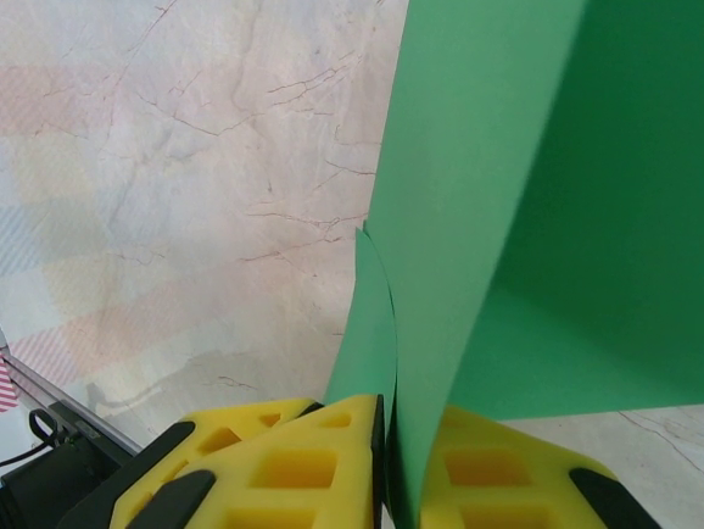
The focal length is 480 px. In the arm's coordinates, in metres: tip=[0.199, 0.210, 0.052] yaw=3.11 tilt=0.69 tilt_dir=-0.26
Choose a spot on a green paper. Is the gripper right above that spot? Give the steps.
Green paper: pixel (367, 339)
Spot straight below the gripper: (465, 353)
Gap right in the picture: about -0.034 m
Gap up in the picture: about -0.009 m (measured in the arm's xy plane; from this camera angle, the point appears above the landing spot)
Picture right, in the arm's axes = (cos(yaw), sin(yaw)) = (cos(3.11), sin(3.11)) = (-1.000, 0.032)
Picture up, in the arm's axes = (-sin(yaw), cos(yaw)) = (-0.032, -1.000)
Move = gap right * picture right + gap up * picture up = -0.034 * (-1.000, 0.032) + (-0.009) * (-0.032, -1.000) = (0.034, 0.008) m
Target = tip + move = (0.199, 0.210) + (0.034, 0.008) = (0.233, 0.218) m
Length of the move = sqrt(0.034^2 + 0.008^2) = 0.035 m
Lined up (within 0.02 m)? 0.035 >= 0.02, so no
